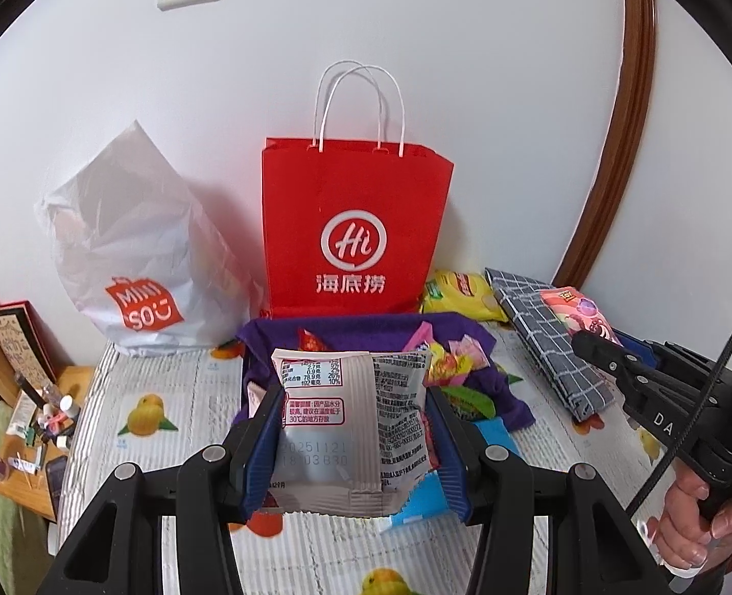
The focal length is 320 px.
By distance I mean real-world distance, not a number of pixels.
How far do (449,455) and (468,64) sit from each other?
0.50m

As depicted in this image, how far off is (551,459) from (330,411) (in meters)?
0.38

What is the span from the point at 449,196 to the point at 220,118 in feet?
1.24

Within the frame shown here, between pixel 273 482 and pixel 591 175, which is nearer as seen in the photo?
pixel 273 482

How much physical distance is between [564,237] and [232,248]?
27.54 inches

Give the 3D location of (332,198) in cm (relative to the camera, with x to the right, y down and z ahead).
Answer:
(-3.8, -11.5, 35.4)

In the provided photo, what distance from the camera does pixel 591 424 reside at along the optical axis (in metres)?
0.37

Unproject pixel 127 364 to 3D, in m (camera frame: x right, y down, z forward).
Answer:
(-0.351, 0.095, 0.359)

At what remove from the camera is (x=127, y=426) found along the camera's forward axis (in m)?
0.28

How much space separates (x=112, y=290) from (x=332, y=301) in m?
0.31

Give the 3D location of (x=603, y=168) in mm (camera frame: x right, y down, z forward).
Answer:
(521, -290, 500)

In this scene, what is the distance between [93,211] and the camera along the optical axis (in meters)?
0.20

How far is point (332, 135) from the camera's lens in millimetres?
394

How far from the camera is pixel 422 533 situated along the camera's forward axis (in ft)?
0.81

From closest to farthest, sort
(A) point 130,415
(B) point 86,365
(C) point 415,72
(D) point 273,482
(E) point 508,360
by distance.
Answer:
(D) point 273,482 → (A) point 130,415 → (C) point 415,72 → (E) point 508,360 → (B) point 86,365

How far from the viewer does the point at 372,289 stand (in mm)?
442

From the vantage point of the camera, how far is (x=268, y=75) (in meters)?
0.32

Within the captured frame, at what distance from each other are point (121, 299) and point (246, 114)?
0.29 m

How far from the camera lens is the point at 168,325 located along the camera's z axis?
348 mm

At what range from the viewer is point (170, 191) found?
28.0cm

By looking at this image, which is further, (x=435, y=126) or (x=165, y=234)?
(x=435, y=126)

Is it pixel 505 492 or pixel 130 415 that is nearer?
pixel 505 492

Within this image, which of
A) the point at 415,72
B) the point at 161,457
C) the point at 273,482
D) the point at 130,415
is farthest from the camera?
the point at 415,72
